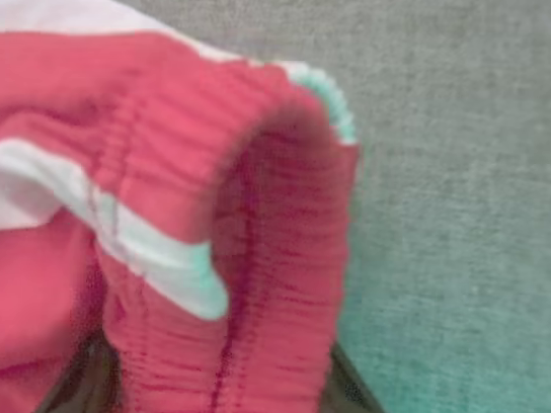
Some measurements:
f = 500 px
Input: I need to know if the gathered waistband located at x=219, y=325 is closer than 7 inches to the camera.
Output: yep
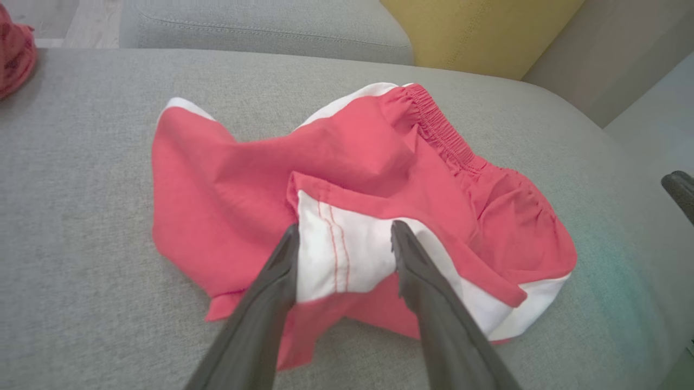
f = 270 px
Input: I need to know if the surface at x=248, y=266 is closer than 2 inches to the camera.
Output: nope
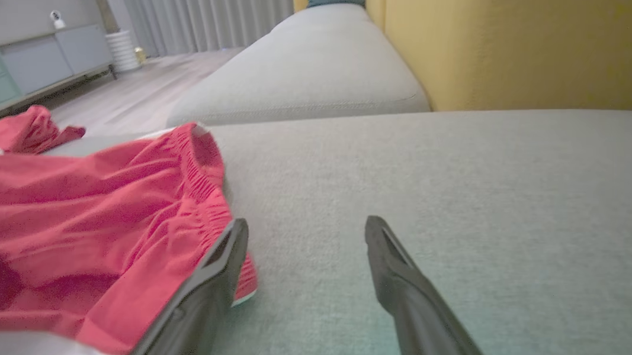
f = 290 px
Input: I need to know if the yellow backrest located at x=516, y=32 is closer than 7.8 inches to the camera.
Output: nope
